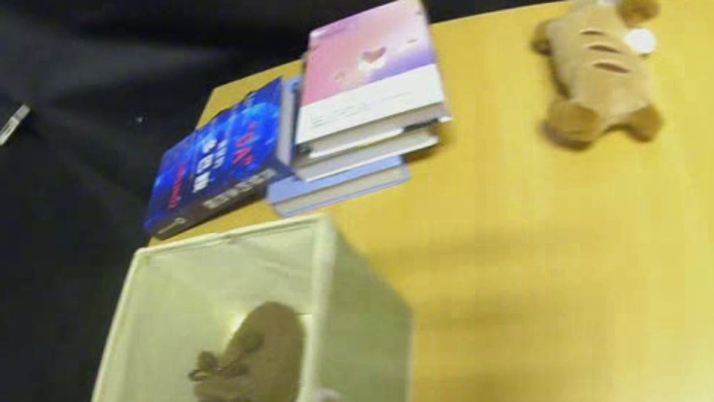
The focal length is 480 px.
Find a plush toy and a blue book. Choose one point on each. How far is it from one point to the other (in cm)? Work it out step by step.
Plush toy: pixel (593, 40), depth ≈ 40.4 cm
Blue book: pixel (295, 197), depth ≈ 55.0 cm
Offset across the image ≈ 37.0 cm
Depth offset = 55.0 - 40.4 = 14.6 cm
Straight-line distance = √(offset across the image² + depth offset²) = √(37.0² + 14.6²) = 39.8 cm
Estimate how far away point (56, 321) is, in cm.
92.6
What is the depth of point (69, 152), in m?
0.989
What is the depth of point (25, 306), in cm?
88.1
